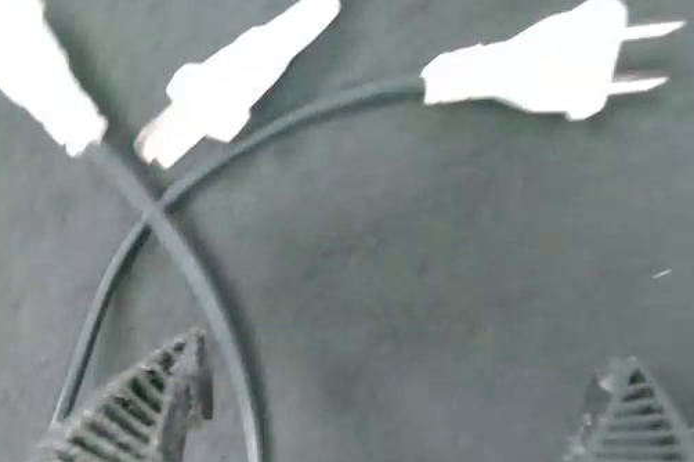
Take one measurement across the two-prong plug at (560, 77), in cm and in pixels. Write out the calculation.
Actual size ≈ 2.6 cm
Edge pixels: (539, 21), (576, 120)
Size in pixels = √((576 − 539)² + (120 − 21)²) = 106 px
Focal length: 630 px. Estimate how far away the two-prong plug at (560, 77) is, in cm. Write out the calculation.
Depth = focal length × actual size ÷ size in pixels = 630 × 2.6 ÷ 106 = 15.5 cm
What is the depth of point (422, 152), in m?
0.161
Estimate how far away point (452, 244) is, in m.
0.159
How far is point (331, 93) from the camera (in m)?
0.162
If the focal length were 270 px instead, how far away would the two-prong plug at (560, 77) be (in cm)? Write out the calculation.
Depth = focal length × actual size ÷ size in pixels = 270 × 2.6 ÷ 106 = 6.6 cm
